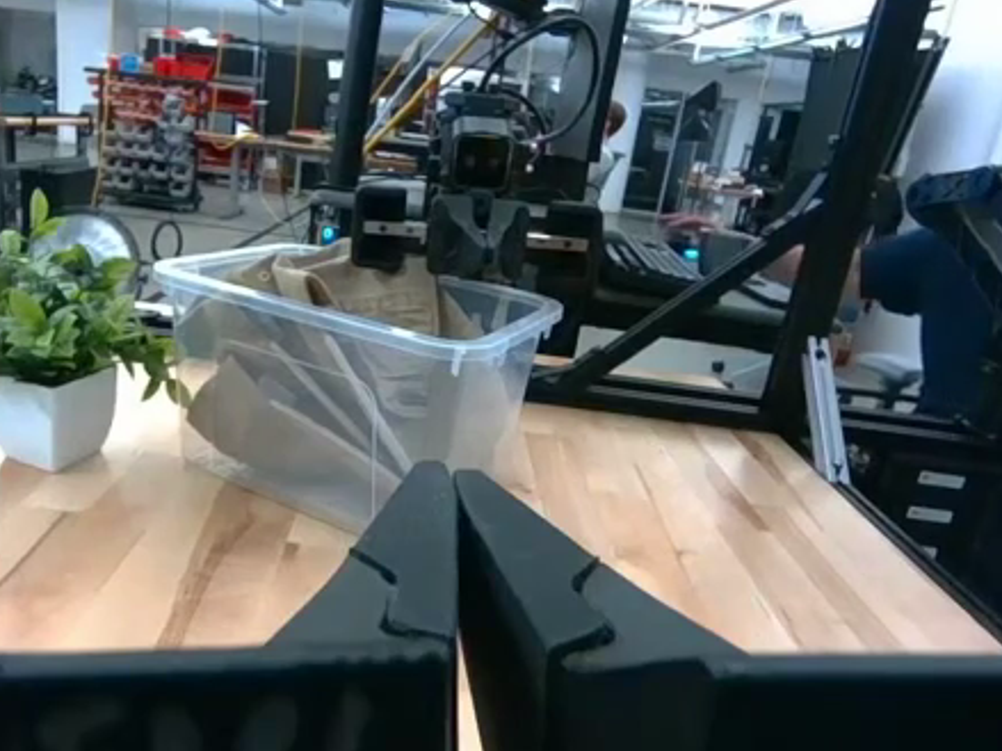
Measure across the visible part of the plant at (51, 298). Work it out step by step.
True size ≈ 9.9 cm
Opposite edges: (34, 381), (62, 250)
Size in the image = √((62 - 34)² + (381 - 250)²) = 134 px
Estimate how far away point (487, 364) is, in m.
0.501
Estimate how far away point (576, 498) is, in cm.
68.0
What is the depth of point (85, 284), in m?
0.548
